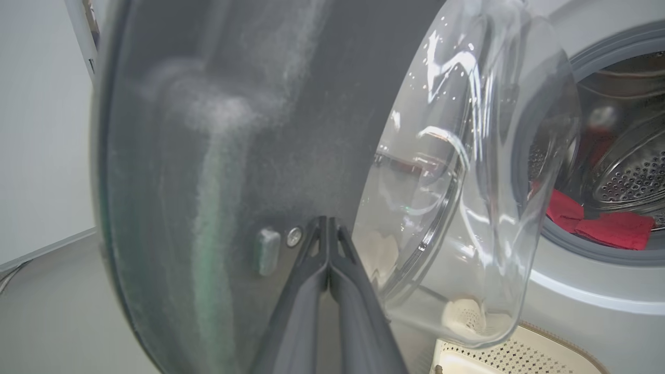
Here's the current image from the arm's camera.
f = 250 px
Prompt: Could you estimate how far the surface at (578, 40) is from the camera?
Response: Approximately 295 mm.

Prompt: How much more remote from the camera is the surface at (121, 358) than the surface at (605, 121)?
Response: Approximately 103 mm.

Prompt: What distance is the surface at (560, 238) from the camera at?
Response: Approximately 412 mm.

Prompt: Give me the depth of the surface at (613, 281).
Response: Approximately 388 mm.

